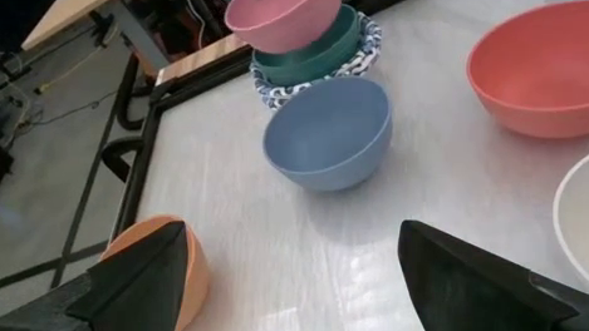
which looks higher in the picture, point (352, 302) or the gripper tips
the gripper tips
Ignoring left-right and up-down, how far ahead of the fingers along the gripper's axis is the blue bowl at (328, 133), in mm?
395 mm
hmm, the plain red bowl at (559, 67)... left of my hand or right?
right
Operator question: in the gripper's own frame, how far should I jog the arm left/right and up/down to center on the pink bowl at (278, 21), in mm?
14 mm to the right, 58 mm up
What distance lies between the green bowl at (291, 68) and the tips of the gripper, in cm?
43.5 cm
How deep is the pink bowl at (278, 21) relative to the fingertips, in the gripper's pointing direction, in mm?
395 mm
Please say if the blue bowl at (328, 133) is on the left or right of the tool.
right
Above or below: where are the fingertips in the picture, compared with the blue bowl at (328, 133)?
below
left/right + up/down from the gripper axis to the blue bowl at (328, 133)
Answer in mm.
79 mm to the right, 73 mm down
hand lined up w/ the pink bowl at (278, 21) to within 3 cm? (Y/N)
N
